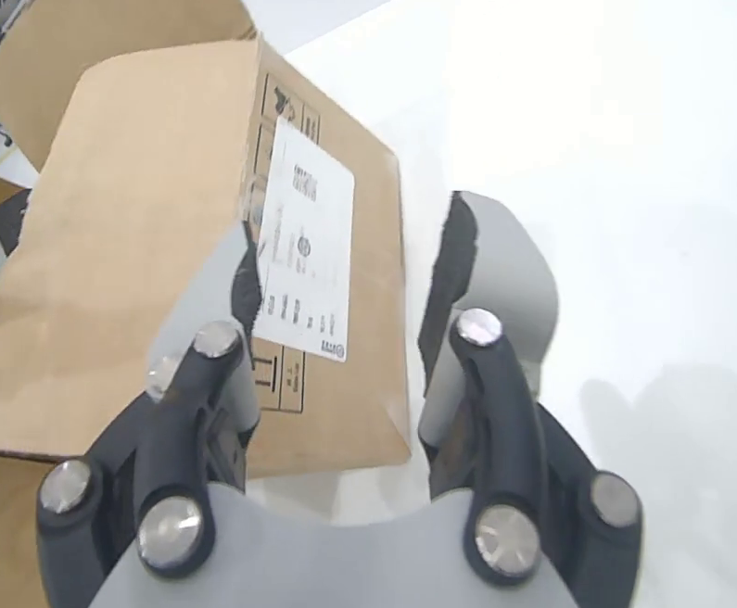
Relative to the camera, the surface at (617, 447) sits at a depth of 24 centimetres.
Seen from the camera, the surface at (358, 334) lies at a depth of 28 centimetres.
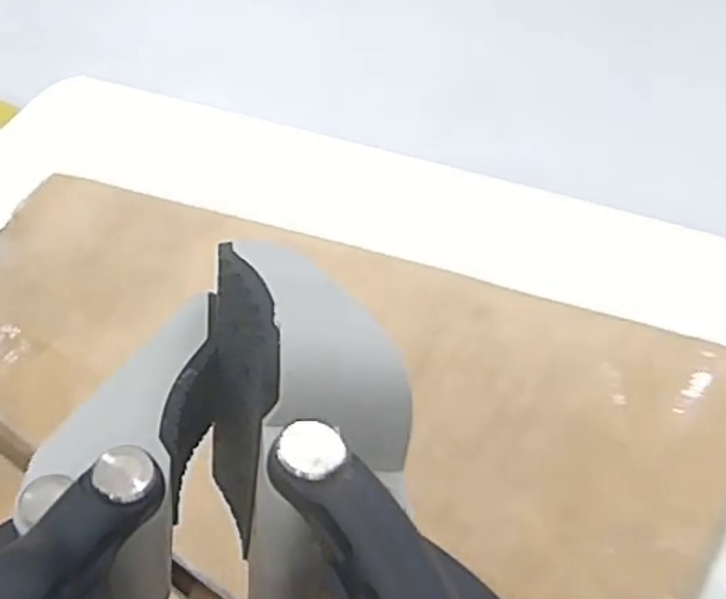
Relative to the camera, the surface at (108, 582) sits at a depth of 8 centimetres.
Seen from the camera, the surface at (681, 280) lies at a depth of 38 centimetres.
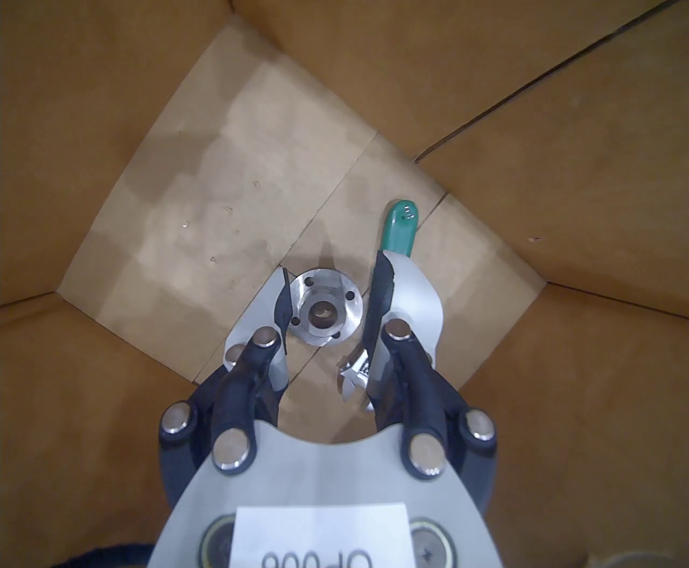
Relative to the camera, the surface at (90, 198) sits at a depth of 15 centimetres.
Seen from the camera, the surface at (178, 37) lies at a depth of 13 centimetres.
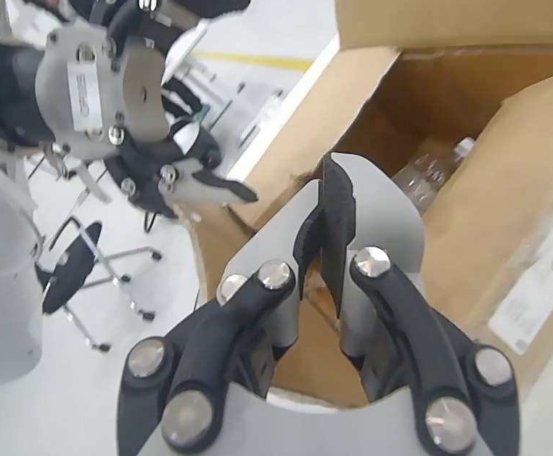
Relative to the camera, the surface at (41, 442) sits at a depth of 245 centimetres.
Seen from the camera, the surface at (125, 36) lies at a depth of 19 centimetres.
